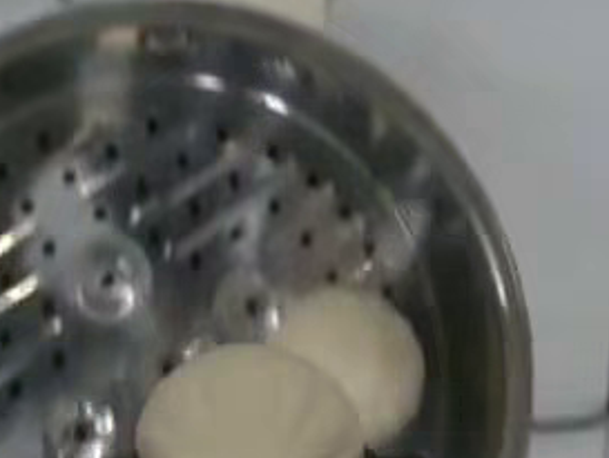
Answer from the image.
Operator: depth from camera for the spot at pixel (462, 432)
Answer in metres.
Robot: Around 0.333 m.
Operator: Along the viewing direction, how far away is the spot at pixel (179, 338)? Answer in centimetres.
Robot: The spot at pixel (179, 338) sits about 35.2 cm away.
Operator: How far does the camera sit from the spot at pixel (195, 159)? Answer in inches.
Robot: That's 14.6 in.
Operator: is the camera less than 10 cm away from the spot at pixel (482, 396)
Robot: no
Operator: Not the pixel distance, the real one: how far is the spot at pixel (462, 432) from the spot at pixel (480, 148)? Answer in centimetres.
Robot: I get 29.2 cm.
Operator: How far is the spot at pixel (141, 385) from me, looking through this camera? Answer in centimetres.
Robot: Estimated at 34.3 cm.
